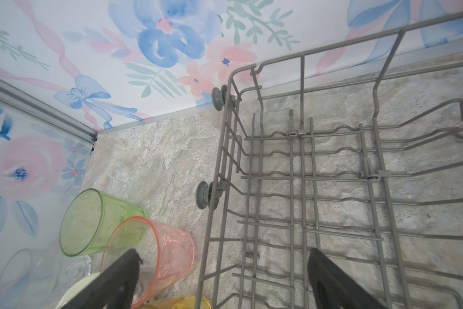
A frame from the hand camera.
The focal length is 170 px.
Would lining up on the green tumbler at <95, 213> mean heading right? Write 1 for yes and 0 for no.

0

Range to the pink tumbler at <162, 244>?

approx. 0.184m

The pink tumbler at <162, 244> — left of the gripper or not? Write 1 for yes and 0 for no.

1

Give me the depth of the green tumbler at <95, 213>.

approx. 0.233m

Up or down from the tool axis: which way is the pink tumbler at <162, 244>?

down

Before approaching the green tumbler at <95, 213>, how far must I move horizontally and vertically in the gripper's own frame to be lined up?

left by 0.169m, down by 0.078m

